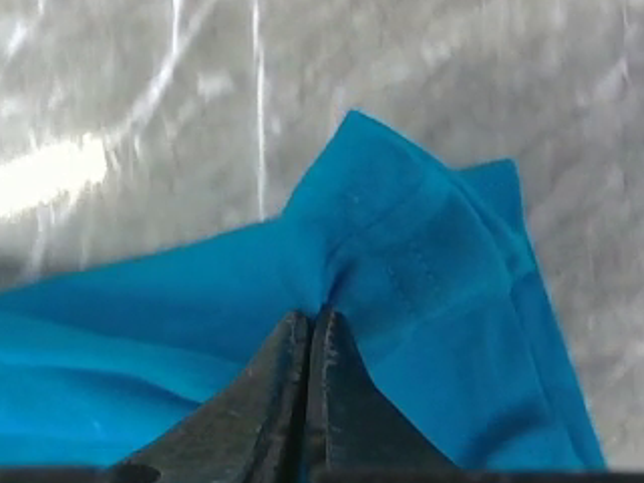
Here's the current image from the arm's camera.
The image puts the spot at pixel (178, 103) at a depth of 203 millimeters.
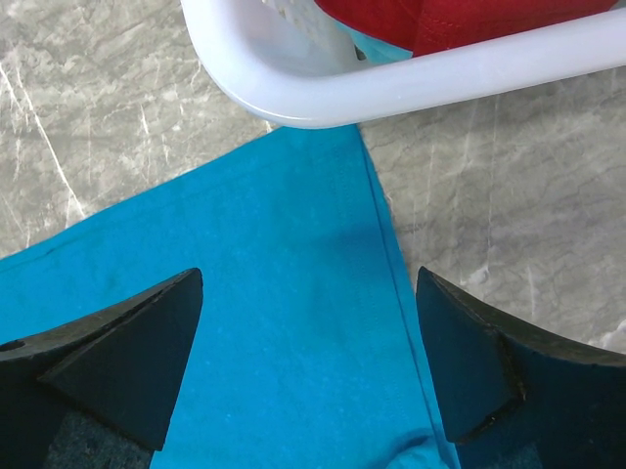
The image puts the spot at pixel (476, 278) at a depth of 205 millimeters.
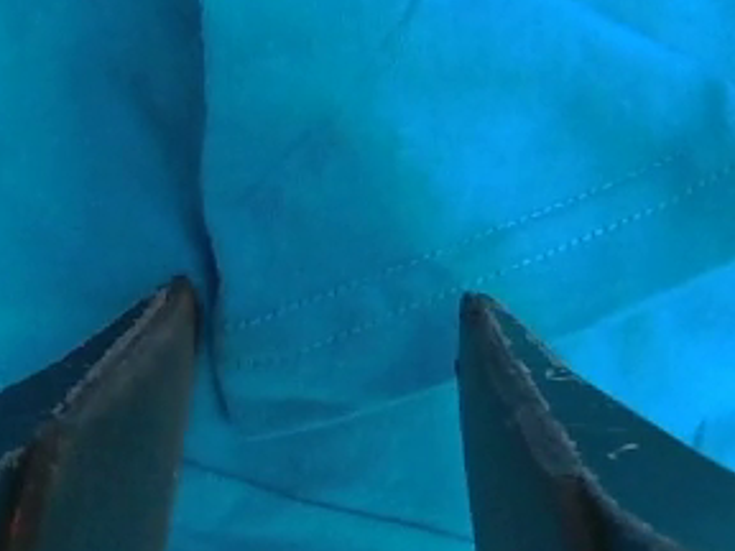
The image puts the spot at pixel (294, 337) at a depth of 158 millimeters.
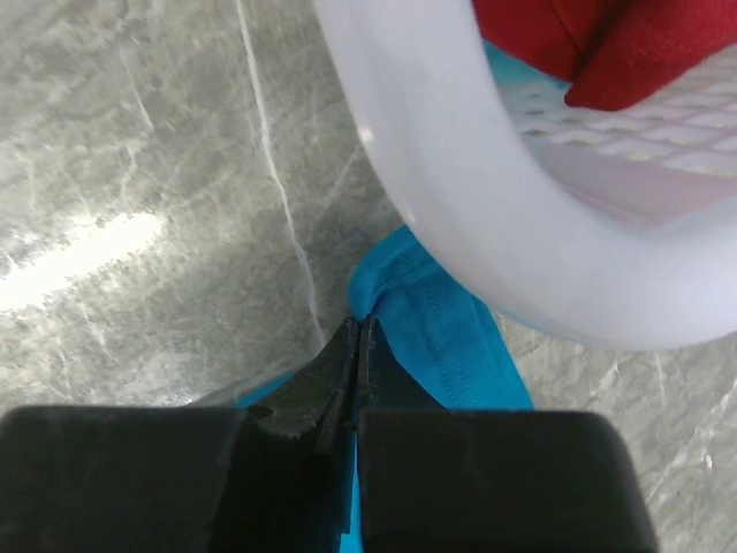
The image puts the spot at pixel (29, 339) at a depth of 127 millimeters.
